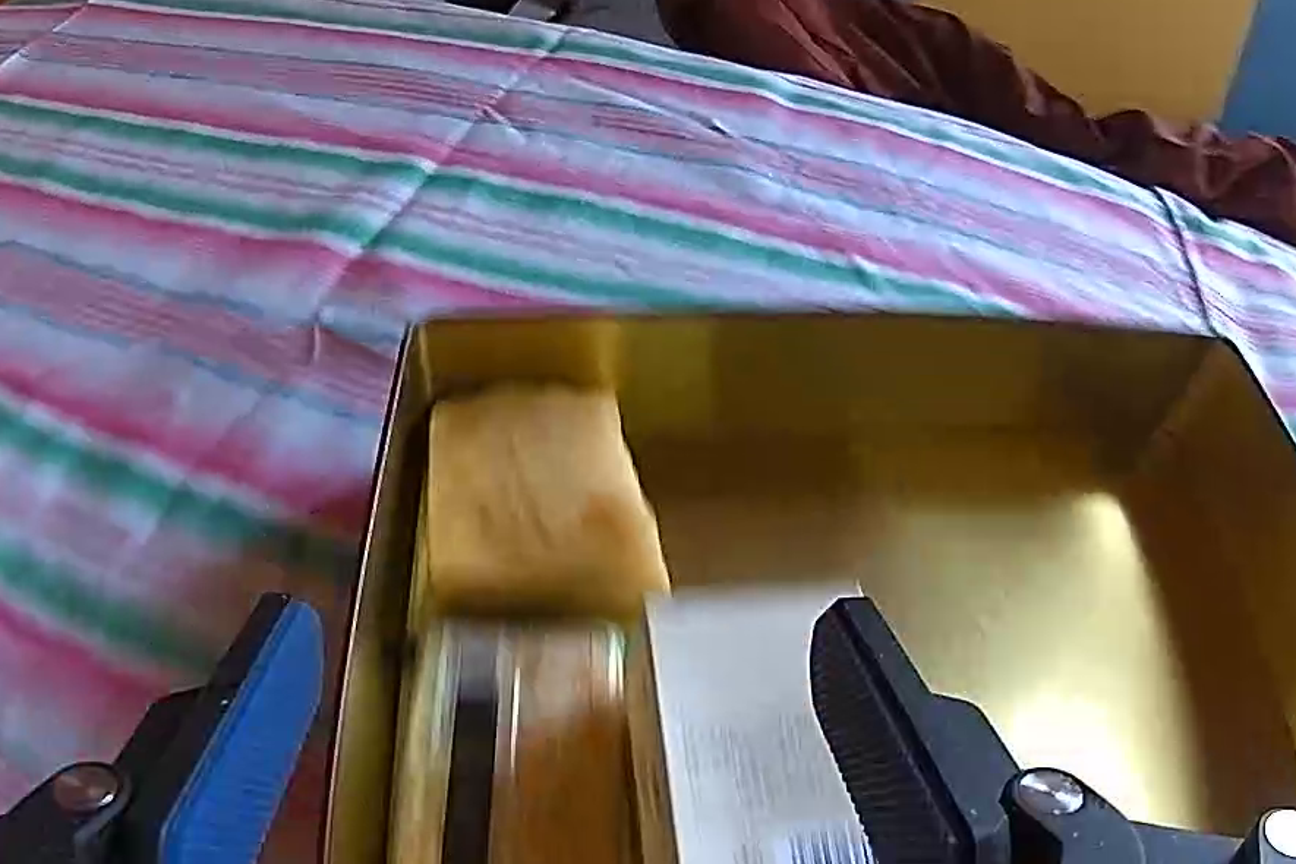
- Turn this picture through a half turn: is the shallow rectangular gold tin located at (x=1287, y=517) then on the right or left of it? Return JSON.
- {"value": "left"}
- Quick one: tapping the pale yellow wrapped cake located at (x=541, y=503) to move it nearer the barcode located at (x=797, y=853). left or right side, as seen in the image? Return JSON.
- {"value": "left"}
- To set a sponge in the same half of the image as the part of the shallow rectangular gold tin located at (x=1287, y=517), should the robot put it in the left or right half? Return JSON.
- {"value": "right"}
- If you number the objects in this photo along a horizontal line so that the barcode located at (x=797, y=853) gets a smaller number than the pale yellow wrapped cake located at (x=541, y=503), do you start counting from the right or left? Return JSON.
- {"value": "right"}
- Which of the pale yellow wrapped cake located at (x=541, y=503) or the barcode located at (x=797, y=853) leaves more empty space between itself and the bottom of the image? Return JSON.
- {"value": "the pale yellow wrapped cake"}
